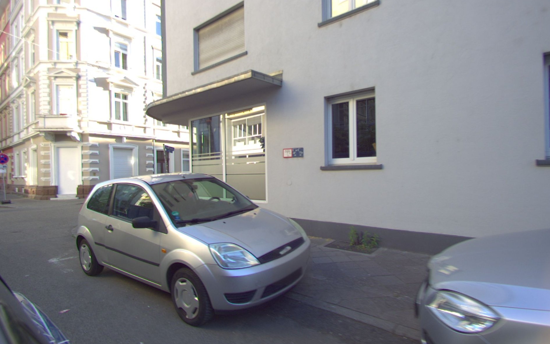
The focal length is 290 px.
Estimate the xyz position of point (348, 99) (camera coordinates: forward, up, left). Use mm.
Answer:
(5945, 1436, -1495)

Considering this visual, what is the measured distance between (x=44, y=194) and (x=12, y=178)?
11.2 metres

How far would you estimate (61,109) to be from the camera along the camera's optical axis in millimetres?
18680

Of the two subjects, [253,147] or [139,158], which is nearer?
[253,147]

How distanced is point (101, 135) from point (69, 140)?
5.84 ft

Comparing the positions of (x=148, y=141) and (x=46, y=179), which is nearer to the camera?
(x=46, y=179)

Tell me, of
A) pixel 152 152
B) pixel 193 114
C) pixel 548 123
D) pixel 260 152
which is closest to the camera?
pixel 548 123

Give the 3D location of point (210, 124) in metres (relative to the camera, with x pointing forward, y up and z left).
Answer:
(9.59, 1.54, 2.11)

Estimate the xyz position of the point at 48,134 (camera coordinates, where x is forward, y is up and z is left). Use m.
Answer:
(17.79, 2.23, 13.96)

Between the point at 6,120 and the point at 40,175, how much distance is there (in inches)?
515

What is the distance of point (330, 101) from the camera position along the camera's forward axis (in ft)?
20.1

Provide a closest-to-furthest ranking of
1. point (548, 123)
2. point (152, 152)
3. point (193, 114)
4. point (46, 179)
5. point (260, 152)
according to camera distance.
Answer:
point (548, 123) → point (260, 152) → point (193, 114) → point (46, 179) → point (152, 152)

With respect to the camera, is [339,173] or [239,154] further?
[239,154]

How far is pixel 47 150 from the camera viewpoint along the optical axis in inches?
722

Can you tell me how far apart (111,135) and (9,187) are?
15615 millimetres

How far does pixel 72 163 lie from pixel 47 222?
11.3 m

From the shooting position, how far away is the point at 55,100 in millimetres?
18464

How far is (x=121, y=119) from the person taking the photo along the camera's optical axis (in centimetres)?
2054

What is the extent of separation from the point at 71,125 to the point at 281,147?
16.8 m

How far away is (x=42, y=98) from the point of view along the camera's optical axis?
1833 centimetres

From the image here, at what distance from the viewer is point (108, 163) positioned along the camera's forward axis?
64.2 ft

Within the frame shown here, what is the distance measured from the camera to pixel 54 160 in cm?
1846

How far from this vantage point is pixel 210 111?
27.0 ft
